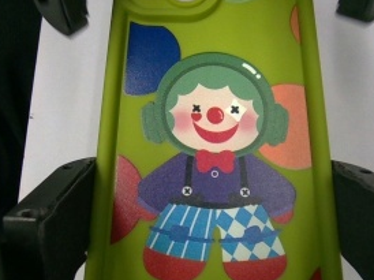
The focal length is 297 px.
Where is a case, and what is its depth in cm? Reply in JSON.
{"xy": [213, 159], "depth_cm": 8.2}
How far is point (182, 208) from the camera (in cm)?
7.8
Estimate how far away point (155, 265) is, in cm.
7.5
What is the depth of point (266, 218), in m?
0.078
